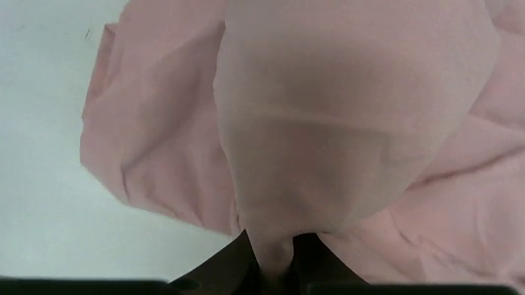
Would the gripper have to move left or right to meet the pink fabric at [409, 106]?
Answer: Right.
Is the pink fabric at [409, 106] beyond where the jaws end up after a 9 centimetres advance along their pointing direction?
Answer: No.
